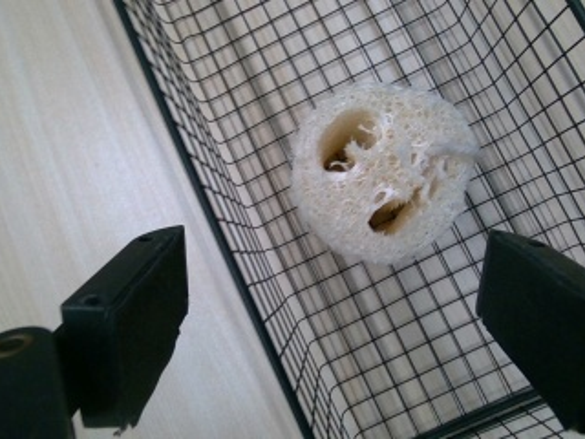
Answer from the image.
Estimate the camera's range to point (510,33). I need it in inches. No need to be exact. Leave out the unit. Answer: 8
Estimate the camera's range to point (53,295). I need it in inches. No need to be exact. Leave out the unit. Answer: 9
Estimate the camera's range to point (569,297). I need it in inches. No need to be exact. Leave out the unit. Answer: 3
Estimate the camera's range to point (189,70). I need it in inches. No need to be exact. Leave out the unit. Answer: 9
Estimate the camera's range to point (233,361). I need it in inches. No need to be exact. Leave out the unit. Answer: 8
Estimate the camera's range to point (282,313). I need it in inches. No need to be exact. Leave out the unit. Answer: 8
